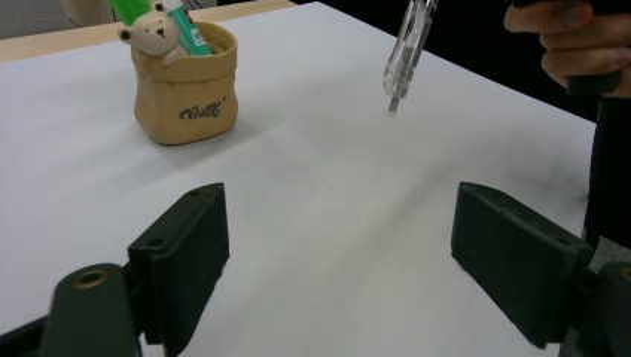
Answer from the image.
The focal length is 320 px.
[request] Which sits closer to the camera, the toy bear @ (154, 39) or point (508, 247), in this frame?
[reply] Closer: point (508, 247)
